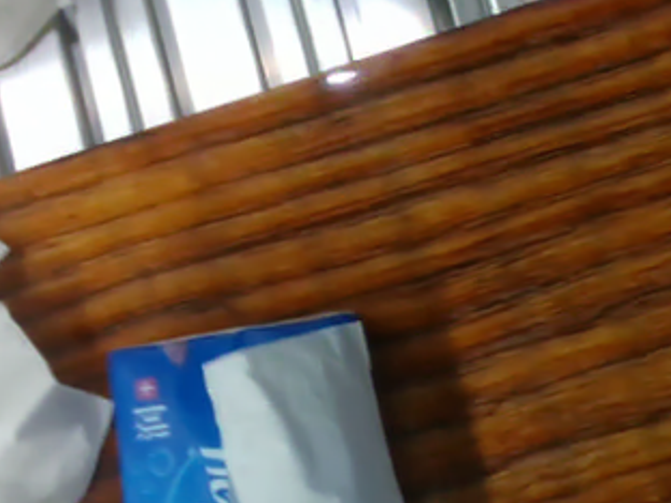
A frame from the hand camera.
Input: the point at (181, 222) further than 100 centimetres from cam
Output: no
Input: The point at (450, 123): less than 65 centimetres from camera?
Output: yes
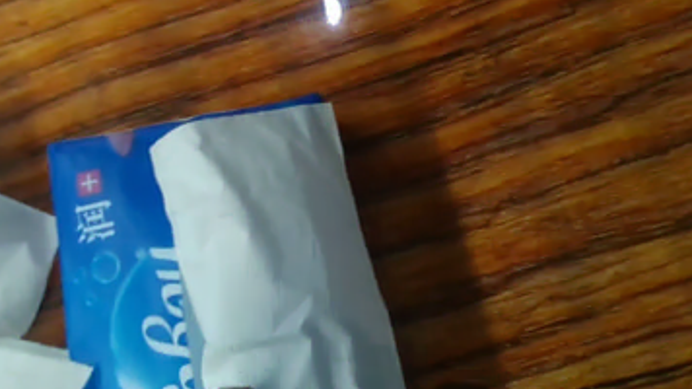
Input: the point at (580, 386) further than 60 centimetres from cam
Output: no
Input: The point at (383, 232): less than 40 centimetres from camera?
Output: yes
